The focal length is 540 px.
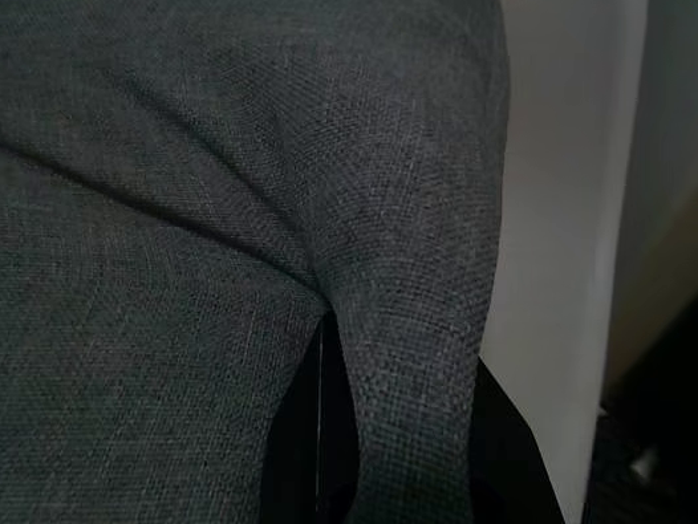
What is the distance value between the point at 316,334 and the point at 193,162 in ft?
0.163

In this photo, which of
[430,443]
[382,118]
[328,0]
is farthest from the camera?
[328,0]

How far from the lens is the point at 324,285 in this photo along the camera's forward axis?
0.299 ft

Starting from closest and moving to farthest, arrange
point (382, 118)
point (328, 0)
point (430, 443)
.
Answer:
point (430, 443) < point (382, 118) < point (328, 0)

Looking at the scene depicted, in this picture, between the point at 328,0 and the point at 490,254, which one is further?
the point at 328,0

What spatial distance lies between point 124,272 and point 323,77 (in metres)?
0.054

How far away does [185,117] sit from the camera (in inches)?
4.38

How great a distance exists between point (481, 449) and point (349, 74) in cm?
6.7

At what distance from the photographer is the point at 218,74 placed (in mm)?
111

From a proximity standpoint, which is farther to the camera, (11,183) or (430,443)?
(11,183)

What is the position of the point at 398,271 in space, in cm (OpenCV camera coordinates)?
(0.7, 0.1, 7.7)

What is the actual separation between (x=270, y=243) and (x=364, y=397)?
0.048 metres

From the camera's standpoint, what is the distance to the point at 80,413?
8.9 cm

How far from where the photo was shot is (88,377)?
0.092 metres

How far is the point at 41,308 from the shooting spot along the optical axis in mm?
99

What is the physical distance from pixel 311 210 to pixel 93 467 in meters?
0.055

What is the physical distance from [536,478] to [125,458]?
0.204 ft

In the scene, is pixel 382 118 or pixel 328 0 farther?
pixel 328 0

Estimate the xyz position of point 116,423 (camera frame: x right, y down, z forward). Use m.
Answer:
(-0.038, 0.027, 0.089)

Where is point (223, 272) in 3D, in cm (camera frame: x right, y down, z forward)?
(-2.5, 0.2, 10.8)

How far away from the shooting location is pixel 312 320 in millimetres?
105

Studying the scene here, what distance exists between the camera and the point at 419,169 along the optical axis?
0.278 feet

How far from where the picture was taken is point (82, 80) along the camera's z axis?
118 mm
